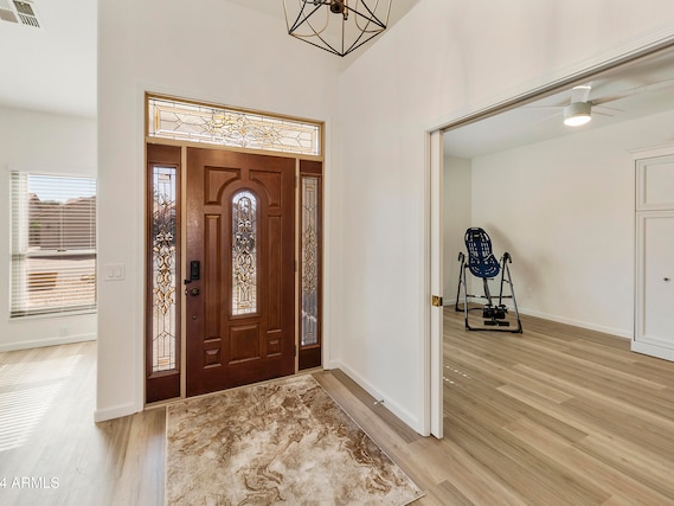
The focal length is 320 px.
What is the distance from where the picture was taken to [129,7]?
8.39 ft

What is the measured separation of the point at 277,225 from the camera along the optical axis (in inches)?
123

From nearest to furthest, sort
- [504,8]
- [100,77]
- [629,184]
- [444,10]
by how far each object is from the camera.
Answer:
[504,8], [444,10], [100,77], [629,184]

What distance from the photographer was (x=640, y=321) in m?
3.47

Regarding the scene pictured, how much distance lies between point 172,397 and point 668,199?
5304 mm

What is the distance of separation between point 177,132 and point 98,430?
2356mm

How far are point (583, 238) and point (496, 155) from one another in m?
2.14

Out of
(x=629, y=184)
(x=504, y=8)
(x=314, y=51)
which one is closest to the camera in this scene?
(x=504, y=8)

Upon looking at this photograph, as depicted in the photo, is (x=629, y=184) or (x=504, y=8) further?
(x=629, y=184)

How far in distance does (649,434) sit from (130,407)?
3809 millimetres

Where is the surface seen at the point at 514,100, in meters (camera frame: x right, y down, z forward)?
(0.94, -0.81, 1.63)

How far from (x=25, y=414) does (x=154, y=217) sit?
183 cm

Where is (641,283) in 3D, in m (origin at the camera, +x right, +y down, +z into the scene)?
(3.48, 0.35, 3.45)

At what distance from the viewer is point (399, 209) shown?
246cm

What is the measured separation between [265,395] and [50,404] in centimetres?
176

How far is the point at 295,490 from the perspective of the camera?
1.77 meters

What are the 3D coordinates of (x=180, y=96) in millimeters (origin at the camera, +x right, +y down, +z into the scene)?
(-1287, -1298, 2718)

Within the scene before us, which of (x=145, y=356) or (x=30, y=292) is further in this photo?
(x=30, y=292)

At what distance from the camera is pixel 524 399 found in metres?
2.61

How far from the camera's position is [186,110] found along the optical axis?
282cm

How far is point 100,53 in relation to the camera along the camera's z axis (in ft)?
8.11

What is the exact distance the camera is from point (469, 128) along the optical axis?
437 centimetres

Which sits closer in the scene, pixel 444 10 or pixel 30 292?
pixel 444 10
